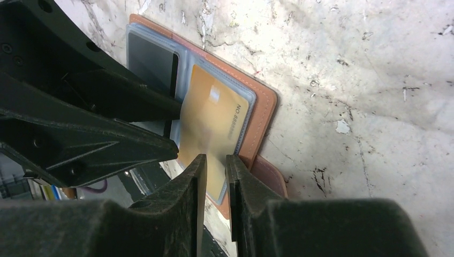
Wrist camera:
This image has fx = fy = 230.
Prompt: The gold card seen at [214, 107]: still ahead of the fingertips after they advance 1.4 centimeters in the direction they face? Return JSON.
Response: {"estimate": true}

